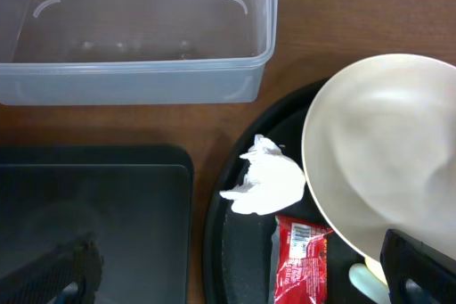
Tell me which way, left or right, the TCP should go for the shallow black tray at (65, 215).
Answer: Left.
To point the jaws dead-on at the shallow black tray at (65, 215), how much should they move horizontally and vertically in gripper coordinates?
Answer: Left by 17.9 cm, down by 11.8 cm.
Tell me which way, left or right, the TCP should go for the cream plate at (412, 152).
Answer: Right.
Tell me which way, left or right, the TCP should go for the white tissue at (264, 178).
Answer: Right.
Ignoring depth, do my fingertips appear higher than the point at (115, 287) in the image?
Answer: Yes.
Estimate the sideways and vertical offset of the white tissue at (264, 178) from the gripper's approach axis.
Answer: Right by 1.9 cm, down by 6.8 cm.
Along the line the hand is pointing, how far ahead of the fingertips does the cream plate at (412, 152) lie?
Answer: Around 19.9 cm.
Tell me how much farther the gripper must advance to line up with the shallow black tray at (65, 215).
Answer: Around 15.6 cm.
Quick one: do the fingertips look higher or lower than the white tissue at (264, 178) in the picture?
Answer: Lower.
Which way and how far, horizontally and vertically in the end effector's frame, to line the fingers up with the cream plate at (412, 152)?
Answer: Right by 17.8 cm, down by 6.9 cm.
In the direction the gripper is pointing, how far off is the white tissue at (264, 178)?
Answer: Around 14.7 cm.
